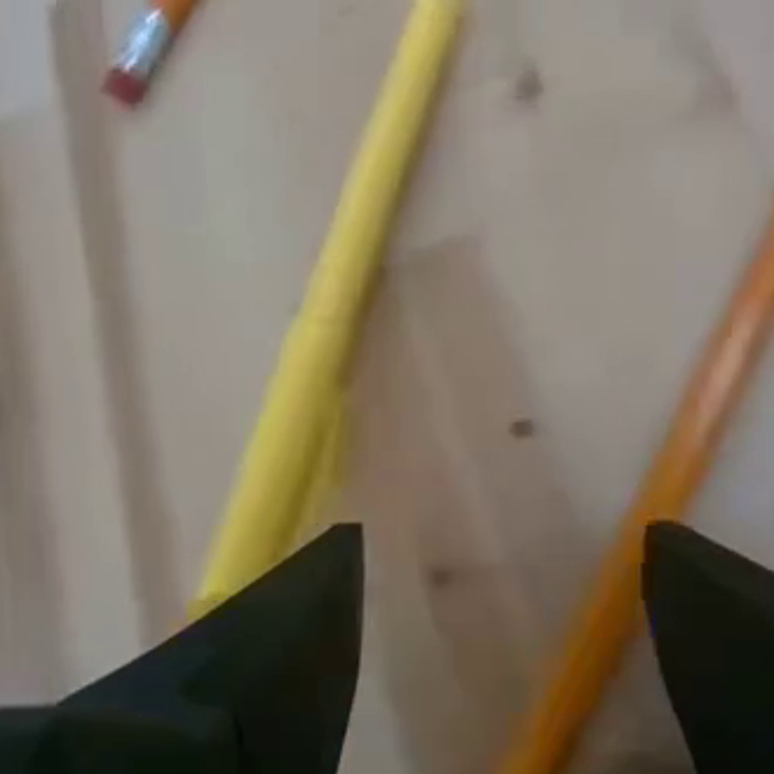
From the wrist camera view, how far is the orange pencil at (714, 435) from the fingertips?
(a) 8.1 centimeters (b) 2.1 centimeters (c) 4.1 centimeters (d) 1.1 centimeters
c
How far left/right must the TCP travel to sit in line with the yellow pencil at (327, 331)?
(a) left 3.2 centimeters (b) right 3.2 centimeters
a
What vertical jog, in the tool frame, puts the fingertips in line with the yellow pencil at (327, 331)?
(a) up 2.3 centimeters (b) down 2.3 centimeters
a
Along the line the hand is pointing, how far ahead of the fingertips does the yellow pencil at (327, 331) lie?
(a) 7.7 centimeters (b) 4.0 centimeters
b
